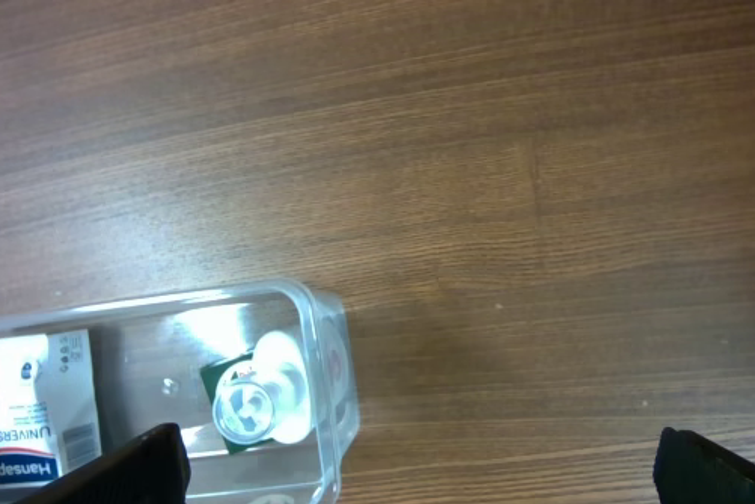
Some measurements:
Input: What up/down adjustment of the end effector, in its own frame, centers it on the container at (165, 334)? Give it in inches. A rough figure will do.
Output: The gripper should go 5 in down.
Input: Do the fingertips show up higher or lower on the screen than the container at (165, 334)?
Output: The fingertips are lower in the photo.
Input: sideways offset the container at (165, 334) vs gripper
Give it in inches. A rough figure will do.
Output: About 8 in to the left, I think.
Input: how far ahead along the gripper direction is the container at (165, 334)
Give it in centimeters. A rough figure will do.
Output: The container at (165, 334) is 25 cm ahead.
